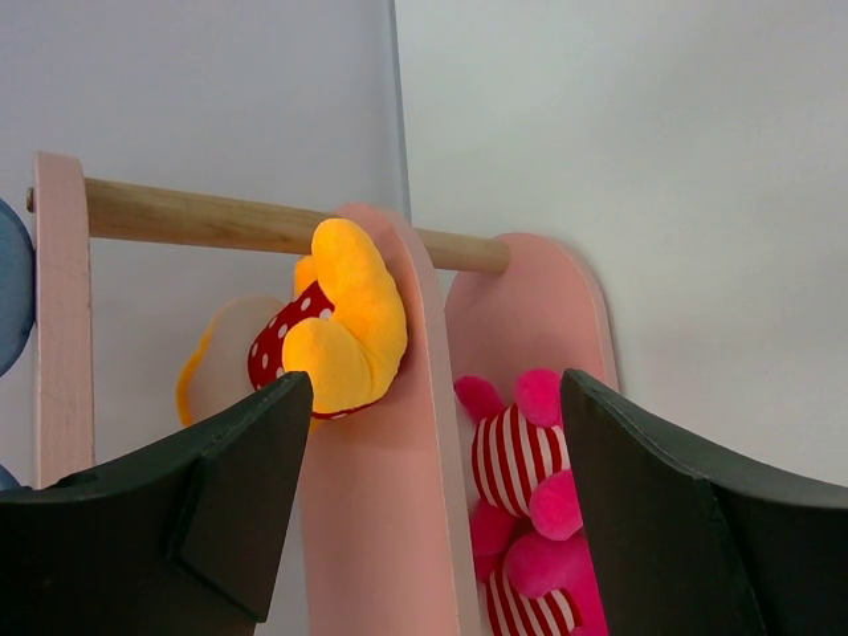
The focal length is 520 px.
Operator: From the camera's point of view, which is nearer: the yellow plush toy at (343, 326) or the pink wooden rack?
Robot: The yellow plush toy
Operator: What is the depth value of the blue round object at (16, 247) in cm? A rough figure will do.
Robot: 20 centimetres
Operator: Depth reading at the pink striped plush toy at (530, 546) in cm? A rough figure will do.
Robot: 35 centimetres
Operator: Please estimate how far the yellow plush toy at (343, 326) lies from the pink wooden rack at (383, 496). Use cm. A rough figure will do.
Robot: 11 centimetres
